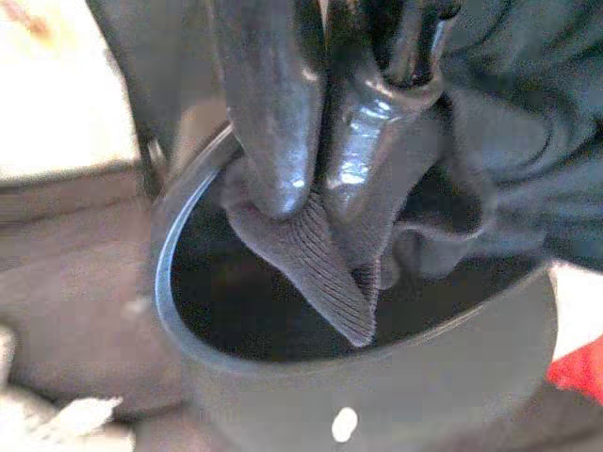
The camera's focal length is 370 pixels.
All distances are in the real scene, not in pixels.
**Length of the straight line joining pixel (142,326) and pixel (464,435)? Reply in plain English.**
Measured point to point, pixel (142,326) and pixel (464,435) are 49.5 cm apart.

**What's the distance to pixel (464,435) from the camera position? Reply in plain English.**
Pixel (464,435) has a depth from the camera of 37.3 cm.

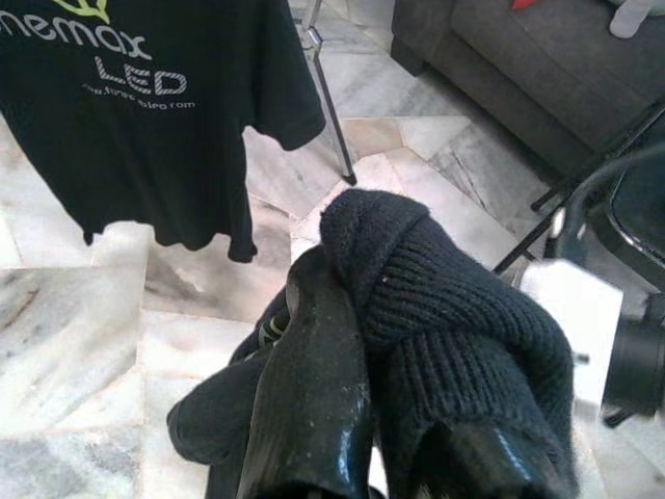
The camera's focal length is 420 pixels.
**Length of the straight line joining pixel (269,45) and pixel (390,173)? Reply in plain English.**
Measured point to point, pixel (269,45) and pixel (390,173) are 77.2 cm apart.

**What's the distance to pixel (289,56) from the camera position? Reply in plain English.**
Pixel (289,56) has a depth from the camera of 41.9 cm.

